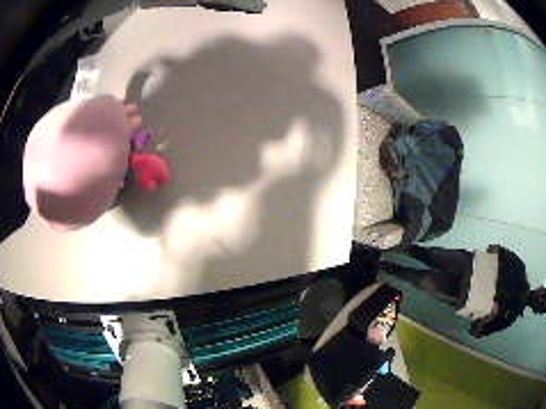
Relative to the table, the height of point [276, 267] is 0.0cm.
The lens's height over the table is 21.2cm.
